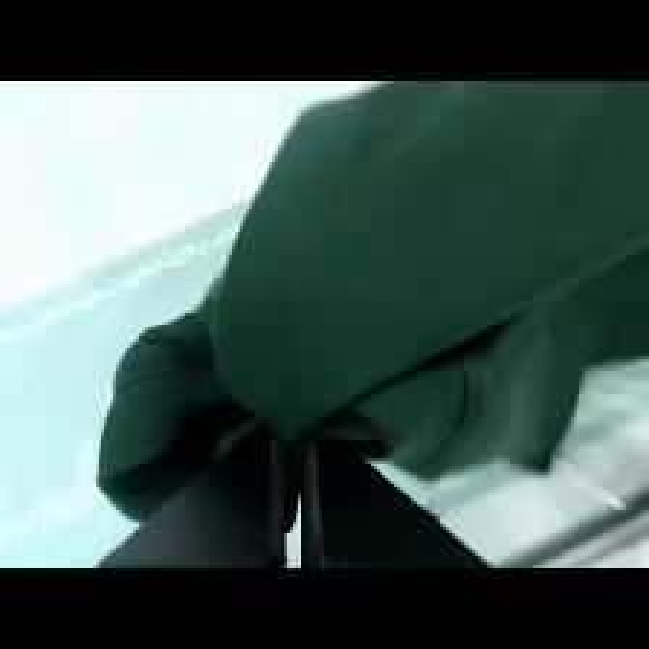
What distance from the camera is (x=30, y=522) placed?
471 millimetres

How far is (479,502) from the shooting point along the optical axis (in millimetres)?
489

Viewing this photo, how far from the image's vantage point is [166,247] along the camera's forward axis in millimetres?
477

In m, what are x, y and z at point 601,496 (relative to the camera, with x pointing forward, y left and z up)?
(0.494, -0.212, -0.115)

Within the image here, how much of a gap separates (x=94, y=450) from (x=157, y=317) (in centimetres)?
10.0

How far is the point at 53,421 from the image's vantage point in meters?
0.473

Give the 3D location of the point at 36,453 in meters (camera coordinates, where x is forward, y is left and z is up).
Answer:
(0.472, 0.181, -0.080)

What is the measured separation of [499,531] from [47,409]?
32.4cm

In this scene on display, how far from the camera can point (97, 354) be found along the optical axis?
0.474 m

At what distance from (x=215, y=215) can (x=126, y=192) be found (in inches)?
2.49

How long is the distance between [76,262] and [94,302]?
30 millimetres

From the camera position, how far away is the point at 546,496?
0.491m

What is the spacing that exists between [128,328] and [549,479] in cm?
31.2

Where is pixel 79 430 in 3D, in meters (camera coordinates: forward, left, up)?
(0.472, 0.151, -0.064)

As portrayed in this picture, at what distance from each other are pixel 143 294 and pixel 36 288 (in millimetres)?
72

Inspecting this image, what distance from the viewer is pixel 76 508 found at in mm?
471

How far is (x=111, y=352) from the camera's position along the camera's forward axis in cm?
47.5

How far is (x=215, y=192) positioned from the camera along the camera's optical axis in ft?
1.575
